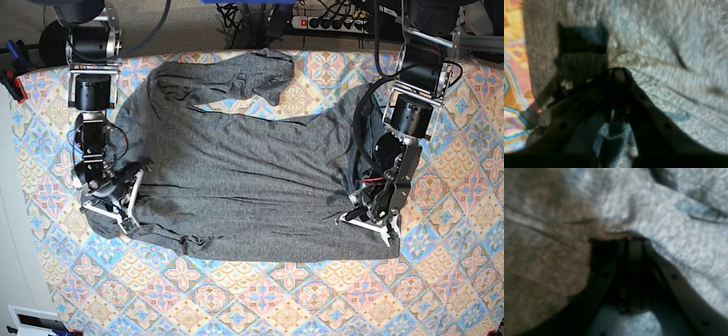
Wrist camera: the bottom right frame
Query: For this image, determine the depth of point (x=635, y=324).
Result: 0.108 m.
Query: What's the depth of point (x=634, y=324) in this frame?
Result: 0.108 m.
Query: Give the depth of point (x=564, y=300) relative to the camera.
Result: 0.100 m.
Query: I want to know how far point (x=706, y=214) is from the camera.
Result: 0.113 m.
Query: From this vantage point, how far off is point (x=638, y=266)?
Result: 0.092 m.
Query: what is distance between point (x=638, y=266) and point (x=634, y=324)
Result: 0.042 m.
